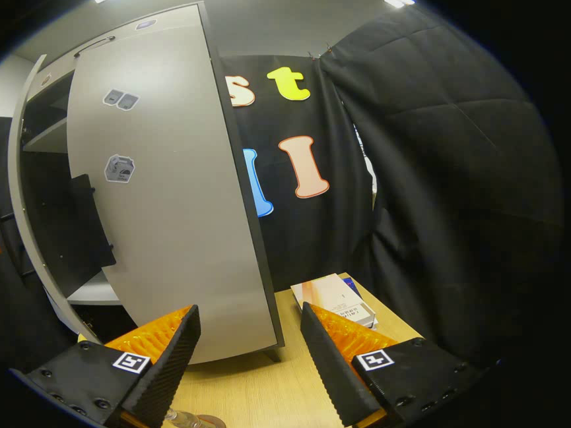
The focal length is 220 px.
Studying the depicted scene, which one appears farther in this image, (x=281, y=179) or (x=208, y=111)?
(x=281, y=179)

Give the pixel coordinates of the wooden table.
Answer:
(261, 393)

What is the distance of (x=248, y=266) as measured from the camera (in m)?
0.313

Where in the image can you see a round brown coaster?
(213, 427)

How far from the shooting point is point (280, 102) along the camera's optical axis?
853 millimetres

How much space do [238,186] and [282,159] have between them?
608mm

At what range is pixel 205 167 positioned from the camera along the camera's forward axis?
263 mm

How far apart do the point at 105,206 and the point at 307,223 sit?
77.6 centimetres

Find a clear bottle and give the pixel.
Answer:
(185, 419)

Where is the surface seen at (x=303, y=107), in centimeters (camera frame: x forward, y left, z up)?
(89.1, -10.8, 58.0)

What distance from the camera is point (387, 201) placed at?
0.888 meters

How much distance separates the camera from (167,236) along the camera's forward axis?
257mm

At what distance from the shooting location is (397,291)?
2.692ft

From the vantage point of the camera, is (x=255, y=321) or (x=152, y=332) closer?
(x=152, y=332)

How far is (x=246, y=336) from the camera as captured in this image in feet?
1.116

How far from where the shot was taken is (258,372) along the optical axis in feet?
1.306

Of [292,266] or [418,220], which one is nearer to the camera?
[418,220]

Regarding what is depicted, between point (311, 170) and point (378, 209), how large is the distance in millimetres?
405

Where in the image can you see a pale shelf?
[96, 295]

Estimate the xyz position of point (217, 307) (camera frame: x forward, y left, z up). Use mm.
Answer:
(304, 109, -180)

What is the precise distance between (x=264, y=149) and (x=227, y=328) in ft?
2.432
